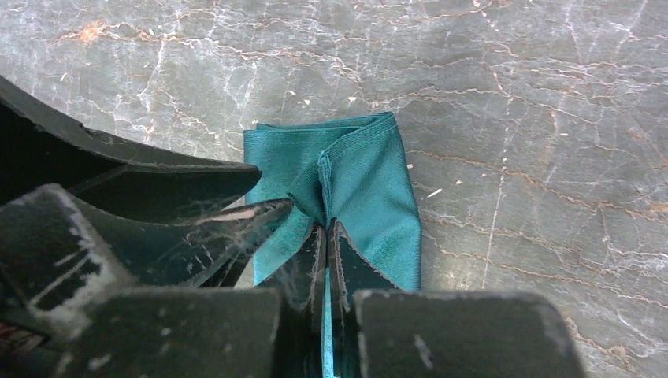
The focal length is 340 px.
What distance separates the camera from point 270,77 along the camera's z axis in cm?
20.1

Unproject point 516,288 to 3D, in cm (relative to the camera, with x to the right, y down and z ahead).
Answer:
(9.5, 5.1, 17.5)

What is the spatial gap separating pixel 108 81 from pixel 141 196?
6.74 inches

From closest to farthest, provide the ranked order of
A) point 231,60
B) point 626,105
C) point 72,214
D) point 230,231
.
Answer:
point 72,214 < point 230,231 < point 626,105 < point 231,60

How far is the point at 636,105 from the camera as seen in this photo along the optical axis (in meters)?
0.156

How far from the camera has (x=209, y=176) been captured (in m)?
0.131

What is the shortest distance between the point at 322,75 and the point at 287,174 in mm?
60

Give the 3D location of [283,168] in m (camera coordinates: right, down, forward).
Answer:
(-0.026, -0.012, 0.187)

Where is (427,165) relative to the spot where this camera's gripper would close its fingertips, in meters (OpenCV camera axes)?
(0.052, -0.030, 0.030)

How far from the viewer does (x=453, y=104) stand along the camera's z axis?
0.577ft

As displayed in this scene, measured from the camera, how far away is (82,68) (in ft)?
0.773

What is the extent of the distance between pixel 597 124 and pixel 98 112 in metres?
0.297

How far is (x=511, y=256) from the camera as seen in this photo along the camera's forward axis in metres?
0.171

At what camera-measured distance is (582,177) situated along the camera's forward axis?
0.162 meters

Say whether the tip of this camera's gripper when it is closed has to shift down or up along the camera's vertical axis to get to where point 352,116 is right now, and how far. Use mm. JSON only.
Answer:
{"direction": "up", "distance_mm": 58}

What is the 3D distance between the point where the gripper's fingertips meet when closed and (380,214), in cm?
3.4

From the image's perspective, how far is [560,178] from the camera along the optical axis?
0.540 ft

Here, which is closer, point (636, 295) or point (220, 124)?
point (636, 295)

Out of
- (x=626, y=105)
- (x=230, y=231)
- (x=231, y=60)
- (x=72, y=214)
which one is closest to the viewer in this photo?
(x=72, y=214)

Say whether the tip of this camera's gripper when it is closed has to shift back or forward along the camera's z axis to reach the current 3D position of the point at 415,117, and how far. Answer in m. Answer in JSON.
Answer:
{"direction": "forward", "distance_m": 0.031}

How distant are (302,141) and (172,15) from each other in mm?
127

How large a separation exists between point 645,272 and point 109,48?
334 mm

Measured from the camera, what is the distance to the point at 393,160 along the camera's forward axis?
173 millimetres

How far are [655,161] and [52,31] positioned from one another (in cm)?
37.3

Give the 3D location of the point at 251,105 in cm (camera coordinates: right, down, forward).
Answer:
(-4.8, -5.1, 20.4)

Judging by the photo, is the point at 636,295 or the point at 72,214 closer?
the point at 72,214

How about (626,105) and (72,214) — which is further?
(626,105)
